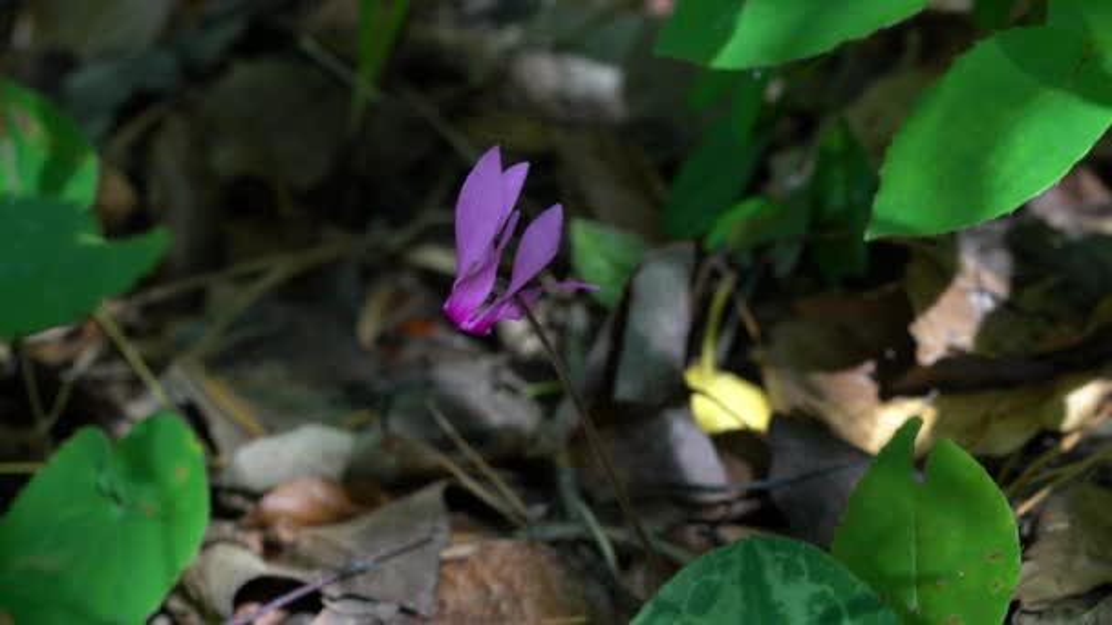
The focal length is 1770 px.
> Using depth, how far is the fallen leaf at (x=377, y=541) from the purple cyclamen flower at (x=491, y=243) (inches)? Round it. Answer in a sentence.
The vector from the fallen leaf at (x=377, y=541) to the purple cyclamen flower at (x=491, y=243) has a length of 4 in.
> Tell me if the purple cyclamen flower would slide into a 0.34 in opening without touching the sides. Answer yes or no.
No
